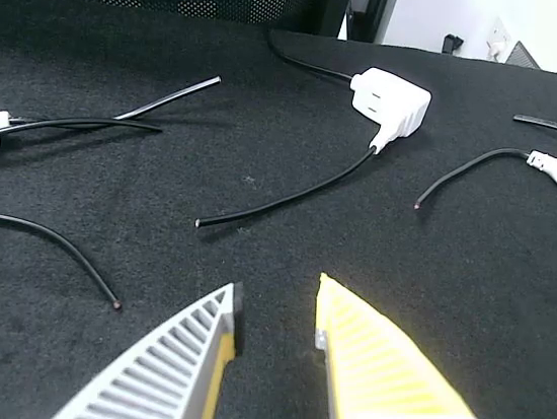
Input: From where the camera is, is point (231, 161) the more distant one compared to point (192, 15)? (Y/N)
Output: N
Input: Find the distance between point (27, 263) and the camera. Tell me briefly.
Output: Somewhere near 20.9 centimeters.
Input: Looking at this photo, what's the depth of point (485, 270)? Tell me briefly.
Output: 24.8 centimeters.
